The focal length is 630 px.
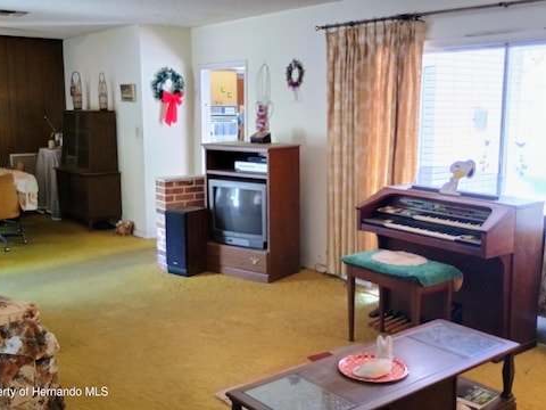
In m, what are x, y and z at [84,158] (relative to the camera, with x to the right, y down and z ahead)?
(-2.12, -0.52, 7.16)

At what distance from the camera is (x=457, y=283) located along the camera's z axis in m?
3.65

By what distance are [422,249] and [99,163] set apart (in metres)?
4.23

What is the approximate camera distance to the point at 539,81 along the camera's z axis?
3.95 meters

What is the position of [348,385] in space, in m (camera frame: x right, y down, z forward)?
(0.28, 0.66, 2.30)

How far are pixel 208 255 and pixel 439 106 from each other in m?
2.30

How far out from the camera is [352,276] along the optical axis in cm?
386

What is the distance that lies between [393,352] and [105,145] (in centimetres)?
528

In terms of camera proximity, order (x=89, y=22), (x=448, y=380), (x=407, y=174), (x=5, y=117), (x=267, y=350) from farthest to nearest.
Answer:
(x=5, y=117)
(x=89, y=22)
(x=407, y=174)
(x=267, y=350)
(x=448, y=380)

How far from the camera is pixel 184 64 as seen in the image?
6813 millimetres

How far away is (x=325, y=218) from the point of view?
212 inches

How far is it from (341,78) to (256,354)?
234 cm

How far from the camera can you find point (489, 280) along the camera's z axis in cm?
373

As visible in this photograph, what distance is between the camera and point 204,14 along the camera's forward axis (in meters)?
5.76

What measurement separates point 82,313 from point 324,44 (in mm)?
2815

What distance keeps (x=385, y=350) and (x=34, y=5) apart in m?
4.44

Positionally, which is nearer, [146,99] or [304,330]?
[304,330]

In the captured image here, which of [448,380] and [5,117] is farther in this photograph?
[5,117]

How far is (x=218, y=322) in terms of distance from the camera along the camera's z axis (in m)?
4.21

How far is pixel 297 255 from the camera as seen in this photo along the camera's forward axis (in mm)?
5410

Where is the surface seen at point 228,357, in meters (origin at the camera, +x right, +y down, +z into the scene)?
(-0.26, 0.88, 3.66)

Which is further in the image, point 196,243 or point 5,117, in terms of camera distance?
point 5,117

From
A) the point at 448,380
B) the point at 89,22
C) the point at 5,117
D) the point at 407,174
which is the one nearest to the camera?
the point at 448,380
